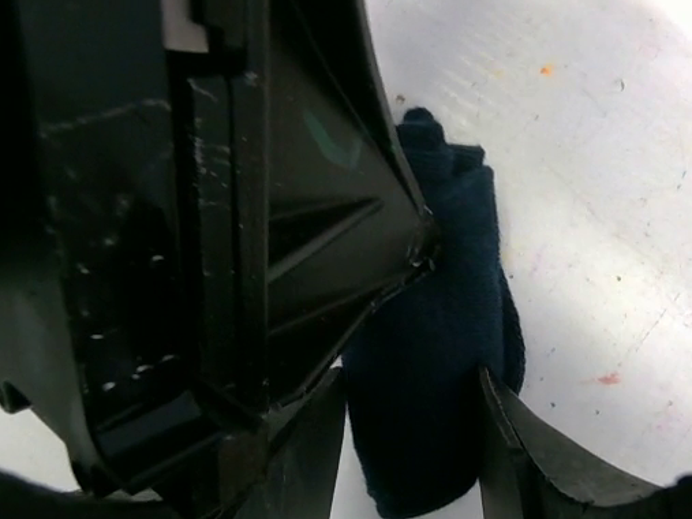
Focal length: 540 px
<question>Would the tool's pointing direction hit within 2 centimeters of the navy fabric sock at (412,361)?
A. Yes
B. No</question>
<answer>A. Yes</answer>
